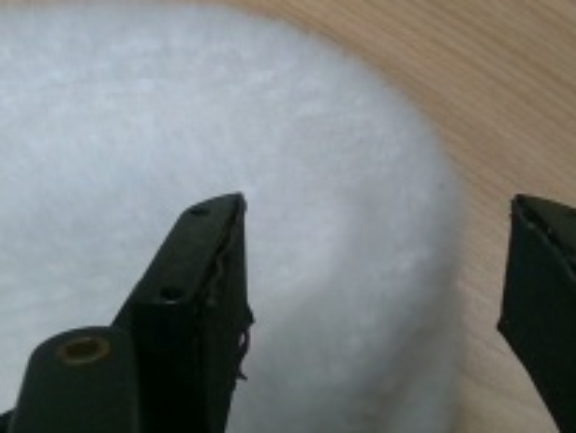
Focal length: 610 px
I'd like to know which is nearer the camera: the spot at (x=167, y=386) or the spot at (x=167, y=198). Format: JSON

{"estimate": "spot at (x=167, y=386)"}

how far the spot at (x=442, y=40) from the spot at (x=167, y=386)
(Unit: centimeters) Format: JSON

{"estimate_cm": 12.5}

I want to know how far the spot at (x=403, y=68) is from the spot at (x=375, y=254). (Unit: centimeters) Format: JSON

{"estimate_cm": 5.2}

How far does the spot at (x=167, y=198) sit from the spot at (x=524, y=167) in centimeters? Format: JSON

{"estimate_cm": 9.1}

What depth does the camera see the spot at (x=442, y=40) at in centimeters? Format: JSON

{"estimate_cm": 16.3}

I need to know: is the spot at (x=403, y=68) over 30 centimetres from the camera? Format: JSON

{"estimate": false}

